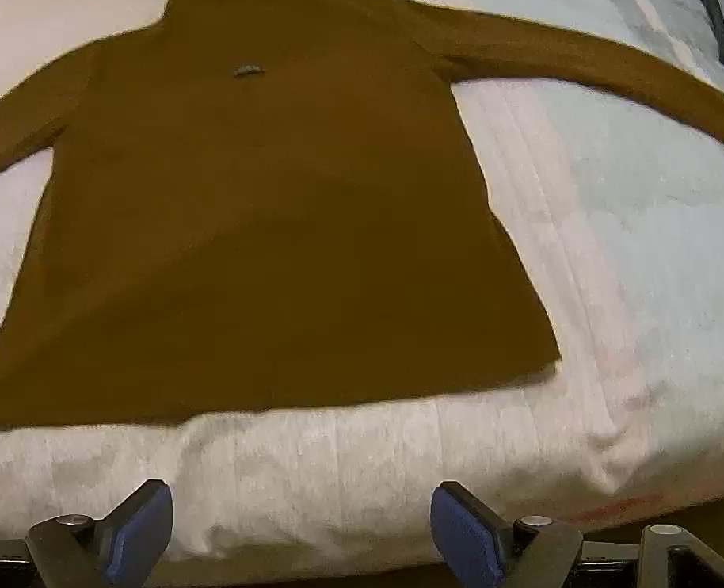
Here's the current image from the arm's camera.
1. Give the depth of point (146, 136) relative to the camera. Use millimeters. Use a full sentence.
The depth of point (146, 136) is 536 mm.
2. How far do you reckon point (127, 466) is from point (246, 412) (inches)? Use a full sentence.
The actual distance between point (127, 466) and point (246, 412) is close to 3.6 in.
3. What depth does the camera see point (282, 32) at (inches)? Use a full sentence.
In camera coordinates, point (282, 32) has a depth of 24.6 in.
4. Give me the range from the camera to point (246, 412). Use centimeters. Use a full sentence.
Along the camera's viewing axis, point (246, 412) is 38.6 cm out.
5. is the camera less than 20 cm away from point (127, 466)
No.
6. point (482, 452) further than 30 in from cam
No.
